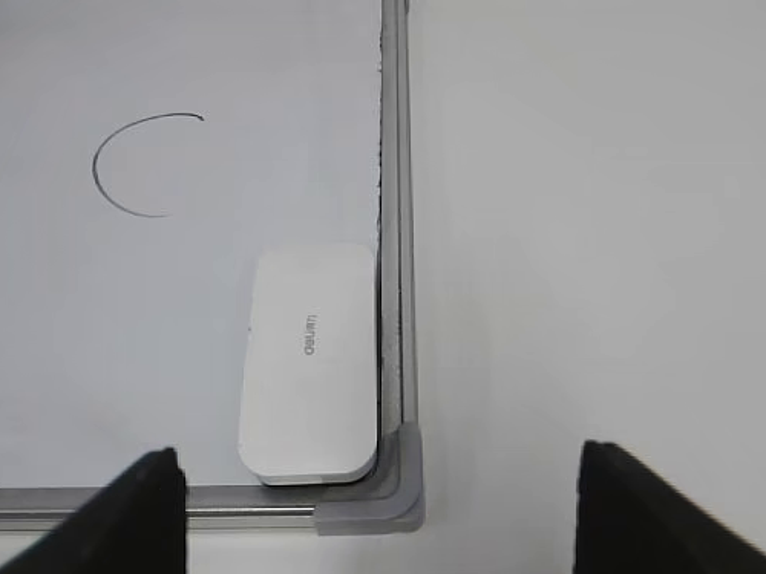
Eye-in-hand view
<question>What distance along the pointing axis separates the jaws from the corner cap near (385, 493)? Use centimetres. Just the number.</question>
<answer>17.6</answer>
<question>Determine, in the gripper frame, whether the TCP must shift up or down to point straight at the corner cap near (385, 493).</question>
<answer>down</answer>
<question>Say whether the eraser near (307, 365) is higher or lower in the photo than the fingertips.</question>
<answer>higher</answer>
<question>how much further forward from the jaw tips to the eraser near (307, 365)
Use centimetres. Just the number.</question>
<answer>21.9</answer>
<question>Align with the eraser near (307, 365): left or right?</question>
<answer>left</answer>
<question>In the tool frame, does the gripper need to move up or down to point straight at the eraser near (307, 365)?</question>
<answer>down</answer>
